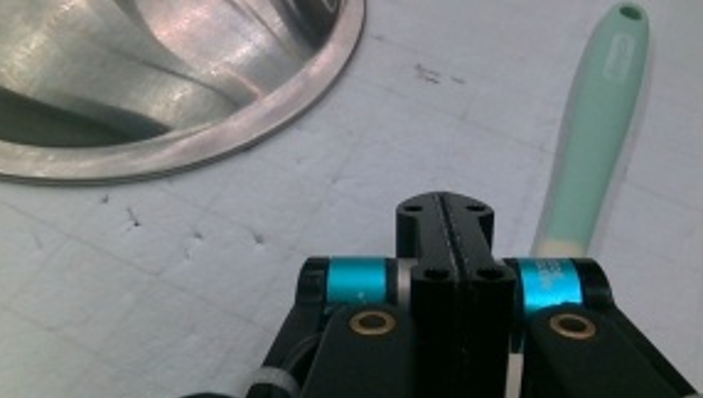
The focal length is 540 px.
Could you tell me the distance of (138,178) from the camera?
0.446 feet

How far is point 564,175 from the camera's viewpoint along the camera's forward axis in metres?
0.143

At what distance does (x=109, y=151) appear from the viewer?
0.138 metres

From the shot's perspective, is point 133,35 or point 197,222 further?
point 133,35

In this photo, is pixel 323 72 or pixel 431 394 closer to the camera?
pixel 431 394

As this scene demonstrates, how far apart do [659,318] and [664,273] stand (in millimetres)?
13

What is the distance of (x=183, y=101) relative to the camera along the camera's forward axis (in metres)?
0.148

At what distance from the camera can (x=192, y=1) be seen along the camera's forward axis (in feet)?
0.552

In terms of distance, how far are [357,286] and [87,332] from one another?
0.223 ft

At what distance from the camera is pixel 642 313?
12.1cm

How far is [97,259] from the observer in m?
0.124

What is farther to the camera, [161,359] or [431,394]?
[161,359]

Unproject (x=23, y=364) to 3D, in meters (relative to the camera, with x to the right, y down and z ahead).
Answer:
(-0.066, 0.034, 0.111)

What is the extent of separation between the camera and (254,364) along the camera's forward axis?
112 millimetres

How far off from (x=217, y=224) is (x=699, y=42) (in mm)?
172

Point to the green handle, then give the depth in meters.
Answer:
(591, 128), 0.152 meters

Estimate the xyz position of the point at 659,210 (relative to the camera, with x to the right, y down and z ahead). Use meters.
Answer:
(0.084, 0.003, 0.139)

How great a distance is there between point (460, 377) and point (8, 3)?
16.7cm
